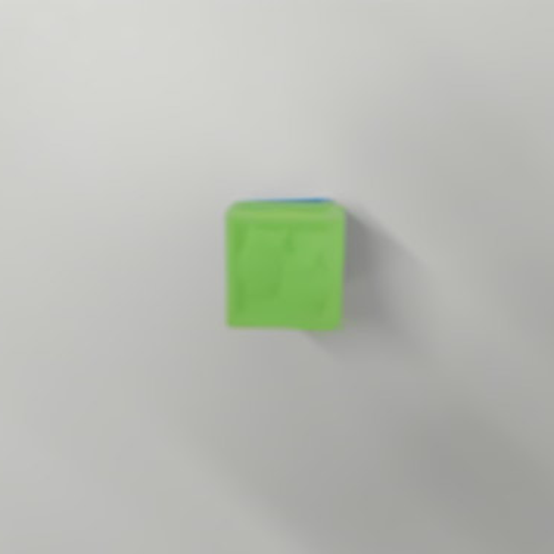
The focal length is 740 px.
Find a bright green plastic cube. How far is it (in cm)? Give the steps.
Position in the image: (283, 243)
Edges: (227, 265), (344, 265)
Apparent size = 344 − 227 = 117 px
Physical size ≈ 5.3 cm
Depth = focal length × physical size / apparent size = 740 × 5.3 / 117 = 33.5 cm
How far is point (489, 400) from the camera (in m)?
0.470
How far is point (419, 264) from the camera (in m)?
0.446
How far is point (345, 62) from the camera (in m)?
0.415
